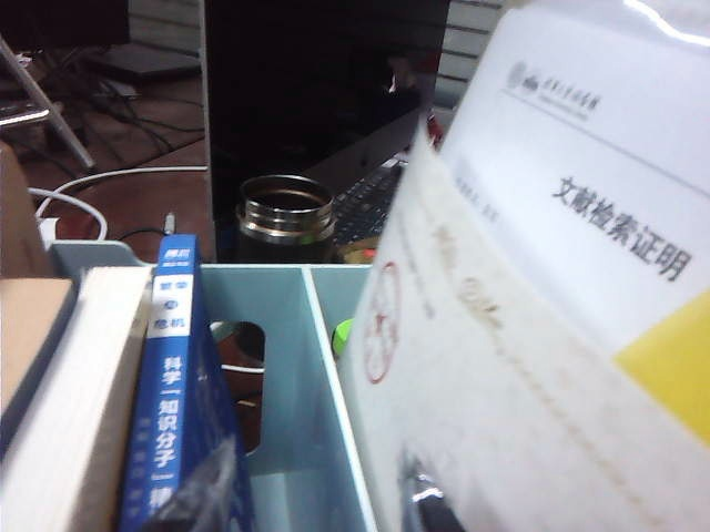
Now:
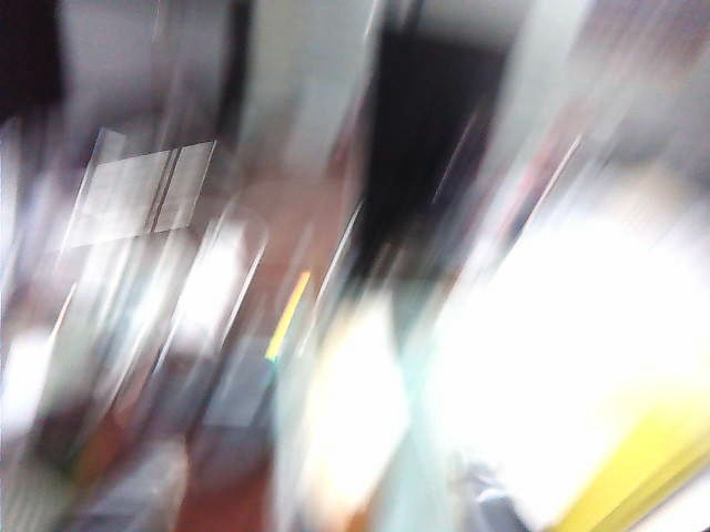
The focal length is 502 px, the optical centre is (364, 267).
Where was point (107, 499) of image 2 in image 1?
on the gripper
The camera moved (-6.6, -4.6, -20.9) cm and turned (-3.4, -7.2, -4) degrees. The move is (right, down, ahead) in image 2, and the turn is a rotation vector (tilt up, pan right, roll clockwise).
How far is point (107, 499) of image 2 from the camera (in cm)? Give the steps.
Same point in image 1: it moves with the camera, so can't triangulate
Estimated depth ≈ 8.1 cm
